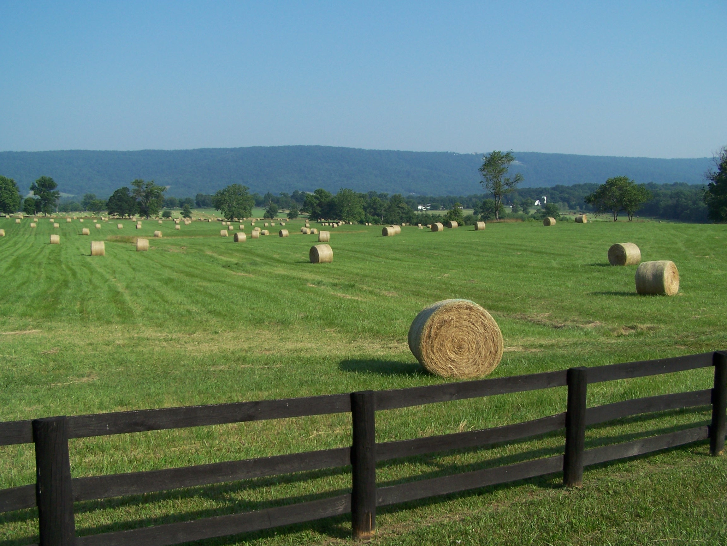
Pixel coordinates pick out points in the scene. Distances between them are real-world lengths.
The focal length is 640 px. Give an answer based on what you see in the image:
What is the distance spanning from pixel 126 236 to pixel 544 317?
57.6 m

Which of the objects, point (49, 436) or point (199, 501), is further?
point (199, 501)

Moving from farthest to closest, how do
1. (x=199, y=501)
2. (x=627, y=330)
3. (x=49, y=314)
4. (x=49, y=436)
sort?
1. (x=49, y=314)
2. (x=627, y=330)
3. (x=199, y=501)
4. (x=49, y=436)

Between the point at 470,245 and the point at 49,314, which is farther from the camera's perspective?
the point at 470,245

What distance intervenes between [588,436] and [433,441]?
3.16 metres

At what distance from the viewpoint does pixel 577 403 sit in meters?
6.53

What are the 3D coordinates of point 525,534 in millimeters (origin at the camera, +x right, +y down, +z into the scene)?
(1433, 2313, 5645)

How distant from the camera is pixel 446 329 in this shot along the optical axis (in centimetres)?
1223

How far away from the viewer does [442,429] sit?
8555 millimetres

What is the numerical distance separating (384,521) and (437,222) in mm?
71122

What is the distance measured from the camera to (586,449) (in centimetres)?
684

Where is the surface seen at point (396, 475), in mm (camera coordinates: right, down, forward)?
(360, 2229, 7016)

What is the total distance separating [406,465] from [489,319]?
5.76 meters

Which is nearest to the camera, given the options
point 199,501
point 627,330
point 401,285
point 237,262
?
point 199,501

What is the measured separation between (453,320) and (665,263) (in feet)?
43.1

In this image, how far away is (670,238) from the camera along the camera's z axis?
1847 inches

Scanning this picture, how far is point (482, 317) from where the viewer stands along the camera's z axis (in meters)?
12.5

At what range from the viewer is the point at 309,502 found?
5.37 meters

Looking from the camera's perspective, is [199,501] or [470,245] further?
[470,245]

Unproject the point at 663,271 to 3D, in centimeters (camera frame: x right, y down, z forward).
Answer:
(1022, -4, 2172)

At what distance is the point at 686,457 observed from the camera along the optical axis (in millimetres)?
7520

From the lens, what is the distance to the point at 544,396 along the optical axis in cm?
1002

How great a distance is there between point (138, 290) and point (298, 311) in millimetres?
8694
